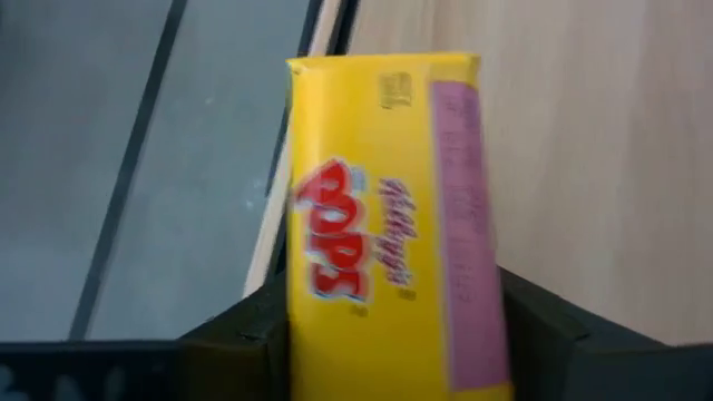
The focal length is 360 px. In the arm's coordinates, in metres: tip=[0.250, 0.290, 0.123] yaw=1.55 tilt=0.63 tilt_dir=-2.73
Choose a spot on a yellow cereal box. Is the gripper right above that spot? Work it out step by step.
Yellow cereal box: pixel (378, 223)
Spot straight below the gripper: (393, 267)
Gap right in the image ≈ 0.006 m (measured parallel to the ground, though from here the point appears left of the landing spot)
Gap up in the image ≈ 0.006 m
Image right, in the arm's axes = (cos(yaw), sin(yaw)) = (cos(1.55), sin(1.55)) = (0.021, 1.000)
Image up, in the arm's axes = (-sin(yaw), cos(yaw)) = (-1.000, 0.021)
Move = gap right · image right + gap up · image up = 0.006 · (0.021, 1.000) + 0.006 · (-1.000, 0.021) = (-0.006, 0.006) m
New position = tip + move = (0.250, 0.290) + (-0.006, 0.006) = (0.244, 0.296) m
Length of the move = √((-0.006)² + 0.006²) = 0.008 m
Lined up (within 0.02 m)? 0.008 < 0.02, so yes
